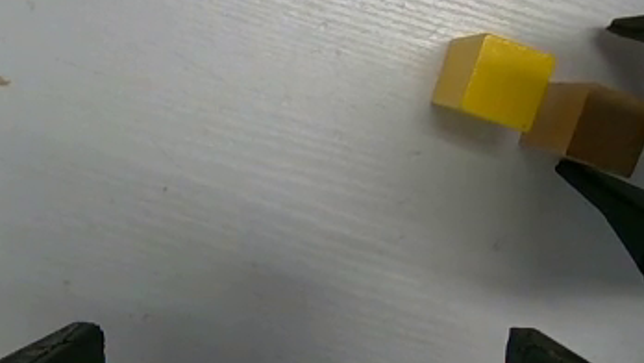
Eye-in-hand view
Prompt: from the fingertips, is the brown block seen at (596,125) under 20 cm away
[A] No [B] Yes
Response: [B]

Prompt: What's the lateral misalignment of the yellow block seen at (495,78) relative to the jaws?
[A] 5.7 cm to the left [B] 5.7 cm to the right
Response: [B]

Prompt: How much approach distance remains between the fingertips and the yellow block seen at (495,78)?
[A] 47.3 cm [B] 22.4 cm [C] 10.6 cm
Response: [C]

